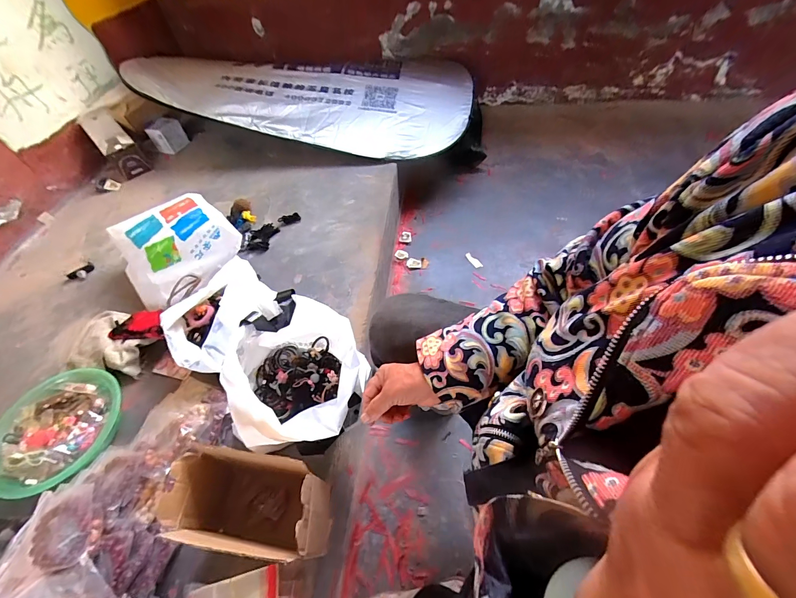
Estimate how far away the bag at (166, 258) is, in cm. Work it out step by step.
Opposite edges: (129, 280), (238, 231)
Actual span ≈ 31.9 cm
Span in the image = √((238 - 129)² + (280 - 231)²) = 120 px
Focal length ≈ 340 px
Depth = focal length · actual span / span in the image = 340 · 31.9 / 120 = 90.4 cm
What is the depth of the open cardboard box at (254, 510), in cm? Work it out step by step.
Opposite edges: (161, 494), (331, 527)
Actual span ≈ 27.9 cm
Span in the image = √((331 - 161)² + (527 - 494)²) = 173 px
Depth = focal length · actual span / span in the image = 340 · 27.9 / 173 = 54.8 cm
